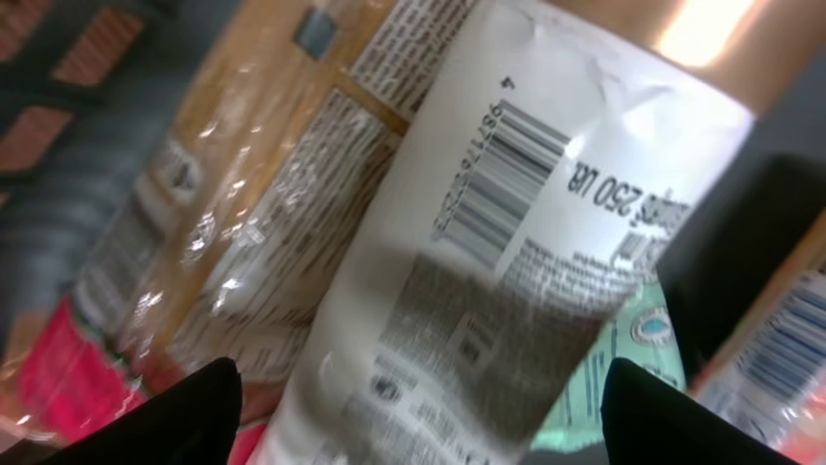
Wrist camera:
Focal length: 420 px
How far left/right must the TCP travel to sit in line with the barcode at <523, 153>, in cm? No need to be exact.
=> Best guess: 2 cm to the right.
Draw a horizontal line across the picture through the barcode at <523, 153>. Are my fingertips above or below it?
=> The fingertips appear below the barcode at <523, 153> in the picture.
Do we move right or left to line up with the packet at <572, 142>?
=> Going by the photo, right.
